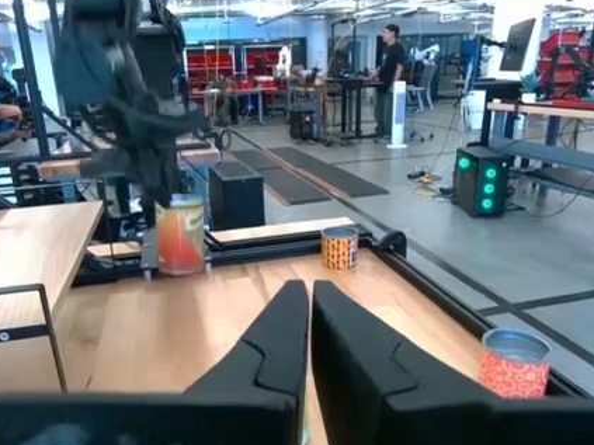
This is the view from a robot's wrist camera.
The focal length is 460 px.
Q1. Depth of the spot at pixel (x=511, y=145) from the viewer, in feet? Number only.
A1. 12.7

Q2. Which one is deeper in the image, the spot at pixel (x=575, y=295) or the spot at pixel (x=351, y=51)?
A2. spot at pixel (x=351, y=51)

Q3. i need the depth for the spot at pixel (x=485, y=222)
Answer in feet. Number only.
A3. 12.1

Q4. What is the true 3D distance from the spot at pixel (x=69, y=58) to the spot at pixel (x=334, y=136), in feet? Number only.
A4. 17.9

